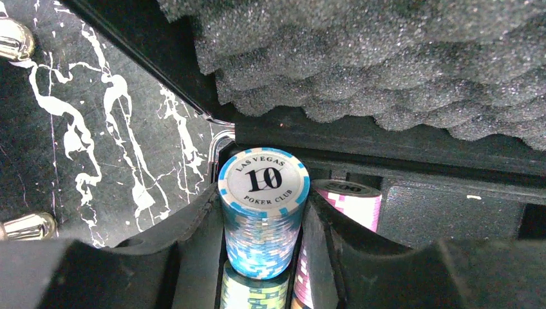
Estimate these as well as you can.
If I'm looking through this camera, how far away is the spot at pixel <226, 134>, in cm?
15.0 cm

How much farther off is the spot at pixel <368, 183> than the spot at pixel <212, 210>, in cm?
4.7 cm

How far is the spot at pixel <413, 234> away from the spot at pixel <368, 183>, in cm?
5.6 cm

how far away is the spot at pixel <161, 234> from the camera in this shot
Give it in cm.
7.9 cm

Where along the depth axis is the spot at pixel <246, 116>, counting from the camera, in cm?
14.0 cm

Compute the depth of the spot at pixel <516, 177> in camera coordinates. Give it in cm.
14.1 cm

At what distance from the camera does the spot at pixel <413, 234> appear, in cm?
18.0 cm

